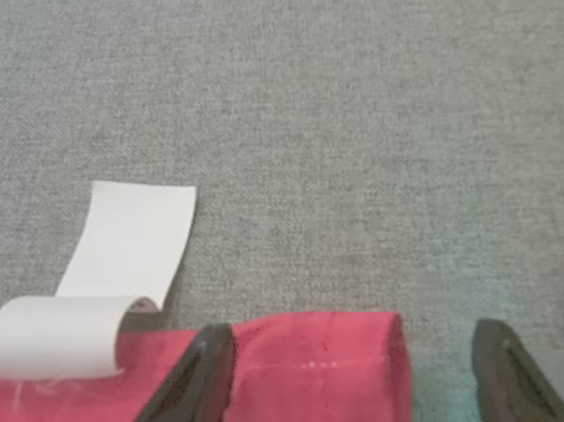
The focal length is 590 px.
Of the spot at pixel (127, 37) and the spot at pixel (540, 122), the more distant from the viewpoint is the spot at pixel (127, 37).
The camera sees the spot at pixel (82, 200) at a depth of 14.6 cm.
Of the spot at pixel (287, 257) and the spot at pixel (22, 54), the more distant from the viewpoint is the spot at pixel (22, 54).
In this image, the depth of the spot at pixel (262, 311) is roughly 12.3 cm.
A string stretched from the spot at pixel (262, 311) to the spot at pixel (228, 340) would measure 2.3 cm.
